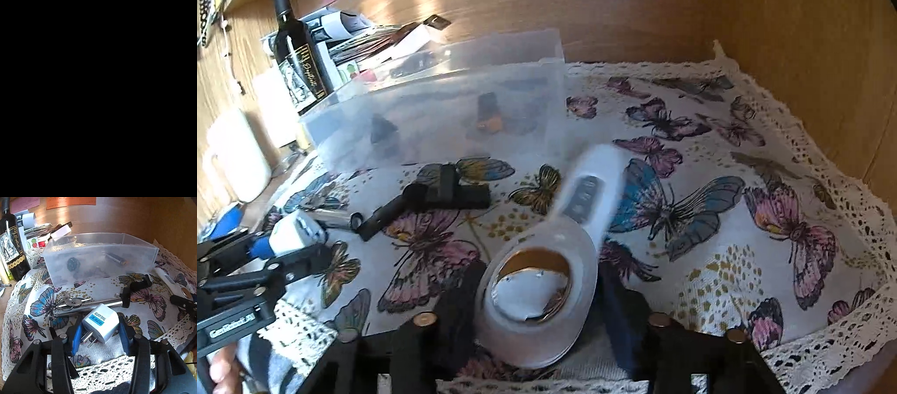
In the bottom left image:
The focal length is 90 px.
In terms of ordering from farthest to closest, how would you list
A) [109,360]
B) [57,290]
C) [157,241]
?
[157,241] → [57,290] → [109,360]

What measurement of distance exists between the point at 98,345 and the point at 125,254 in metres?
0.17

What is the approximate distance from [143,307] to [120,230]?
0.41m

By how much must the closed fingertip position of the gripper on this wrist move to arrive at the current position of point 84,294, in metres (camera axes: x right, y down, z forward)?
(-0.028, -0.035, 0.030)

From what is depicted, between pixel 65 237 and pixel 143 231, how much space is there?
1.409 feet

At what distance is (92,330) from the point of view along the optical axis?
0.297ft

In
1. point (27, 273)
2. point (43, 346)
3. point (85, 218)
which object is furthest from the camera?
point (85, 218)

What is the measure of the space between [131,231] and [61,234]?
13.79 inches

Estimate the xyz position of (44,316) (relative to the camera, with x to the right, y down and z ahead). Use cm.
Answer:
(-8.5, 3.3, 12.7)

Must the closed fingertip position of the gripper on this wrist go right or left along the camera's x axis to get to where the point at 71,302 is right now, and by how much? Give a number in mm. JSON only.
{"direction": "left", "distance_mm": 42}

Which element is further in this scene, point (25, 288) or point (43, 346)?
point (25, 288)

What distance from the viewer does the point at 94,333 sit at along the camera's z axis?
0.09m

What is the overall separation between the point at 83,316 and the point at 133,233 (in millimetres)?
493

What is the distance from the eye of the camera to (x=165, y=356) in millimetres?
44

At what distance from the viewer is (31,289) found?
170 millimetres

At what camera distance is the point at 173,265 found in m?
0.29

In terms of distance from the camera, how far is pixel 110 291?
0.553 ft

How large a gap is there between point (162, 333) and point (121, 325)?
79 mm

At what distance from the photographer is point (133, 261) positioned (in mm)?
189

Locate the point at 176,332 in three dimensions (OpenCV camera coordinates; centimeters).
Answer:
(12.7, 6.1, 10.4)

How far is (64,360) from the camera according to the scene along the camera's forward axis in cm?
4.8

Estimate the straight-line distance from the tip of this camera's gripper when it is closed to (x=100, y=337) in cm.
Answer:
4.2

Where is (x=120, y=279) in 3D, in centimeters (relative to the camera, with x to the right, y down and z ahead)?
(4.8, -3.5, 19.4)

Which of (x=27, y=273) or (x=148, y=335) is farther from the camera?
(x=27, y=273)

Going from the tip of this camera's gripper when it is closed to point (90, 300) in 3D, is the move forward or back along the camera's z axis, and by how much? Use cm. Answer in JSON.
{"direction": "forward", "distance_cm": 2.4}

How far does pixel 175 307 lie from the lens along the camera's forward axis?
141 mm

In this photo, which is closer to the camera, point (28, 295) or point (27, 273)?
point (28, 295)
